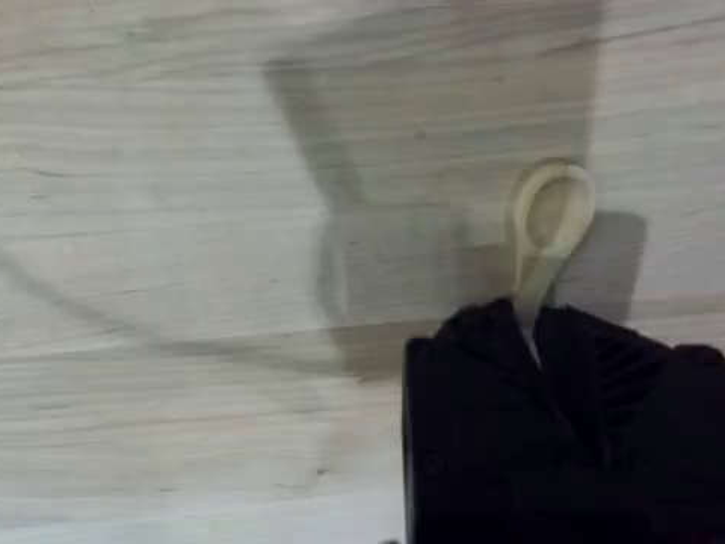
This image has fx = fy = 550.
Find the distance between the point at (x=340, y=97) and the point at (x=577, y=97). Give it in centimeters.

approximately 6.9cm

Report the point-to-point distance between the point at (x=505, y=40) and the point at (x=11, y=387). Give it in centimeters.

approximately 20.5cm

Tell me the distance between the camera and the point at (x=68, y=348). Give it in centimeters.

approximately 19.9cm

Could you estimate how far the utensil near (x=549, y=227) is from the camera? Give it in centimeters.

approximately 18.0cm

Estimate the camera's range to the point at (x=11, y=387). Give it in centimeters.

approximately 20.7cm

